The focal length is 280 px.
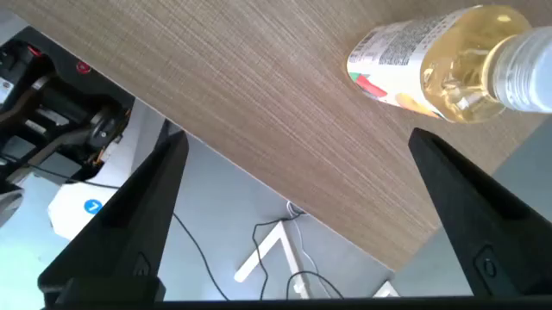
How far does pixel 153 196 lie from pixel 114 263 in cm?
2.6

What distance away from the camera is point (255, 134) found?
29.7cm

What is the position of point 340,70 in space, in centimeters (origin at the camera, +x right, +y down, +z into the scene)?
(6.7, -8.9, 29.5)

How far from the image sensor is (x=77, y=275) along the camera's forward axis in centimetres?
6.3

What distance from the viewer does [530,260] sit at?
67 millimetres

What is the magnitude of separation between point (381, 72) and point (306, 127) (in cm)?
10.5

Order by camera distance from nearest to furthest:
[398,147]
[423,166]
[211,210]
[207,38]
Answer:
[423,166] < [207,38] < [398,147] < [211,210]

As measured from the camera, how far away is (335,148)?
0.320 meters

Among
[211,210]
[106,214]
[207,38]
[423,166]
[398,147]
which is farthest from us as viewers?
[211,210]

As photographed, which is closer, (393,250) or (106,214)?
(106,214)

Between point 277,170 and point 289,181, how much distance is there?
0.067 feet

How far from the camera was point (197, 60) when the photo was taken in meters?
0.265

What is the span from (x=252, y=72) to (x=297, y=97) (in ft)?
0.173

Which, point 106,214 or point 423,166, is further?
point 423,166

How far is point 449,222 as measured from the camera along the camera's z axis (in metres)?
0.098

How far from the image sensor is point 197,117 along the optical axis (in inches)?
11.04

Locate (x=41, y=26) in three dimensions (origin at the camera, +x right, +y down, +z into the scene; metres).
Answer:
(-0.197, -0.108, 0.233)

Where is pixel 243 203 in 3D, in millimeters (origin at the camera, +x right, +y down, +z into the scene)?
(-139, 206, 1189)

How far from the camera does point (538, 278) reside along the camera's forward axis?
0.066 metres

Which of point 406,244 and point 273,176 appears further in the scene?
point 406,244

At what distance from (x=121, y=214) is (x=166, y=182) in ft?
0.069

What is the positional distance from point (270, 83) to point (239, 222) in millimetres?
1008

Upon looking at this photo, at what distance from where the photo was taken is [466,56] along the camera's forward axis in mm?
153
